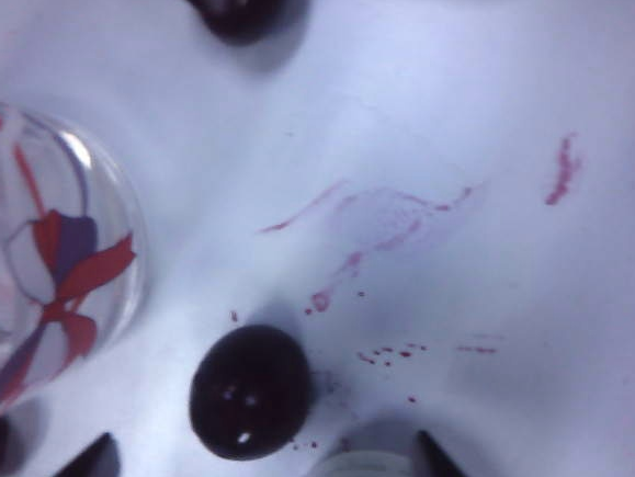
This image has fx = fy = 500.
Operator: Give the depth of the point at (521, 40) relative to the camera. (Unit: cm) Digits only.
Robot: 11.1
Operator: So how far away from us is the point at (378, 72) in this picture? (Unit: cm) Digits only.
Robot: 11.7
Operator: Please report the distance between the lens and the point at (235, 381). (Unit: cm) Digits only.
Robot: 10.8
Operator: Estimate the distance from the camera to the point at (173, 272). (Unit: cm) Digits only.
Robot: 13.1
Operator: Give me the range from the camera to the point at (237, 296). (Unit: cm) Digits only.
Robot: 12.8
